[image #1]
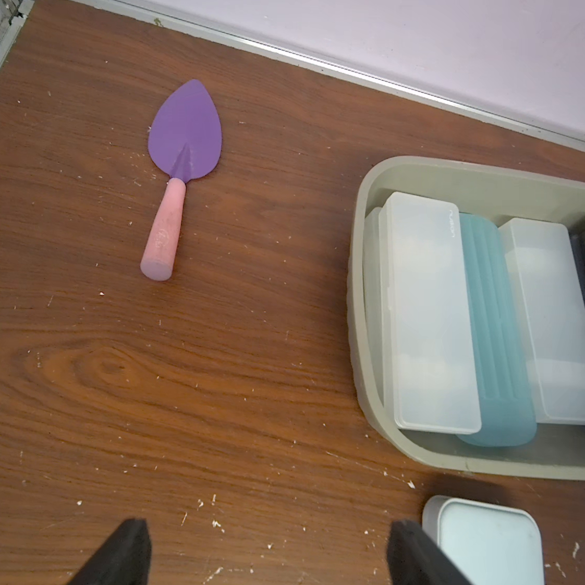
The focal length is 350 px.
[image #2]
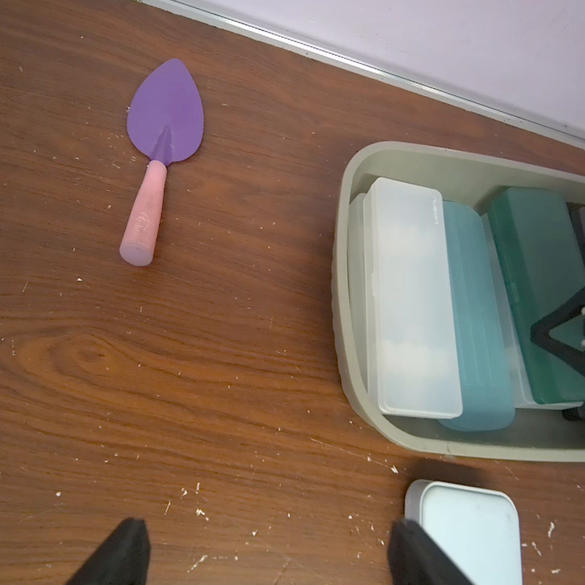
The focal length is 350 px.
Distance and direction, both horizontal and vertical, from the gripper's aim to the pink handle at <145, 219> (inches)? 4.1 in left and 1.0 in up
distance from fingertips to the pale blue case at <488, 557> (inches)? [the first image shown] 10.7 in
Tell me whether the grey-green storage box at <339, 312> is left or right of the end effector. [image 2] Right
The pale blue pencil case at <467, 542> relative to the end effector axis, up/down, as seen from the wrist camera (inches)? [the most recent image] 7.1 in down
